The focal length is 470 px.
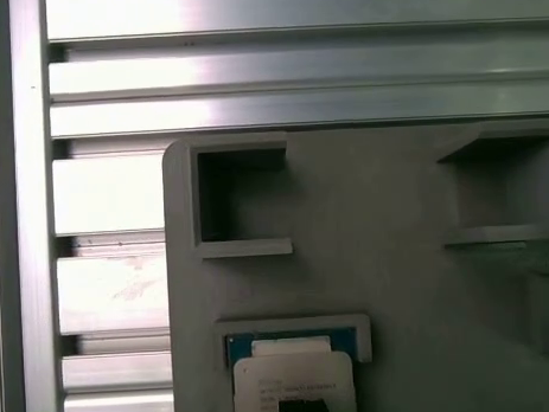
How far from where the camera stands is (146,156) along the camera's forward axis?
193mm

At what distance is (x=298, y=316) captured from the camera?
0.18 m

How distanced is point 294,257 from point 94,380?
0.312 ft

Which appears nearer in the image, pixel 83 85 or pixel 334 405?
pixel 334 405

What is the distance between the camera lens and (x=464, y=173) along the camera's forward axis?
0.614ft

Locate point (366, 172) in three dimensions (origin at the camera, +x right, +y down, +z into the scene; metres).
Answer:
(0.036, -0.013, 0.187)

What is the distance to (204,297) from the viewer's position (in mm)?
181

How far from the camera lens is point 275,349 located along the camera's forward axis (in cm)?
16.7

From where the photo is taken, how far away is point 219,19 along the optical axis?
0.20m

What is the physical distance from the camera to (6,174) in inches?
7.54

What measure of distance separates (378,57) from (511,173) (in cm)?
7.1

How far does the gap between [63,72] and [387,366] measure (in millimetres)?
177

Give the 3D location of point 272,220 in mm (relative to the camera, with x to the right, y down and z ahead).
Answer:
(-1, 6, 185)

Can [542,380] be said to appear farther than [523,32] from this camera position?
No

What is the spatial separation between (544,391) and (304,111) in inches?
5.80

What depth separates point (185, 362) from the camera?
0.585 feet

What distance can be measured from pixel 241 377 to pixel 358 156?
95 millimetres

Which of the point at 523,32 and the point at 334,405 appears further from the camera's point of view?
the point at 523,32

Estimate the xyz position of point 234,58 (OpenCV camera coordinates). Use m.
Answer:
(-0.017, -0.061, 0.198)

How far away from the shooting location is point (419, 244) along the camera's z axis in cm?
18.4

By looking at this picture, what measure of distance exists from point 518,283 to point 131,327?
0.16m
